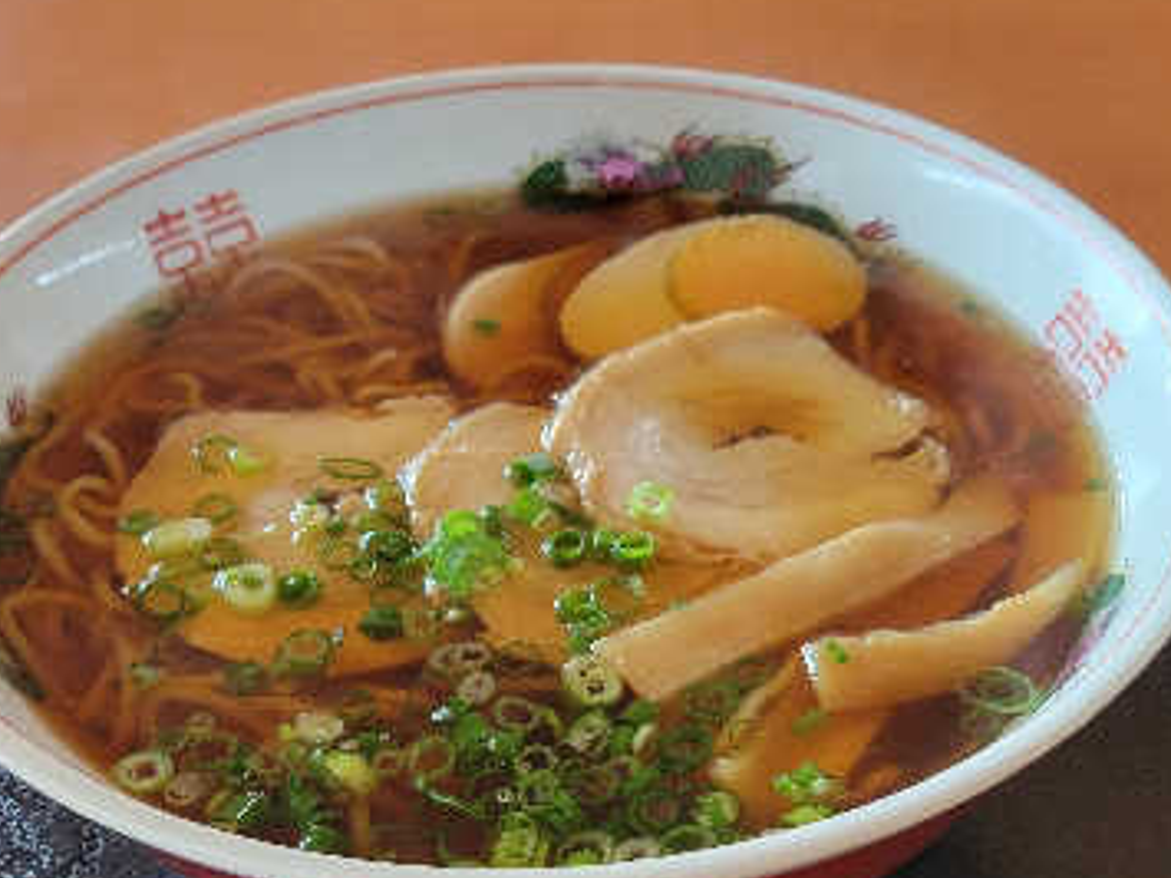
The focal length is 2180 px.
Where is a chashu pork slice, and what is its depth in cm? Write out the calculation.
Location: (743, 440)
Edge pixels: (552, 424), (945, 457)
Apparent size = √((945 - 552)² + (457 - 424)²) = 394 px
True size ≈ 7.0 cm
Distance = focal length · true size / apparent size = 2180 · 7.0 / 394 = 38.7 cm
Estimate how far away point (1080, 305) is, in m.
0.370
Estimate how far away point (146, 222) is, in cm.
39.6
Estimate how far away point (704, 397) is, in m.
0.390
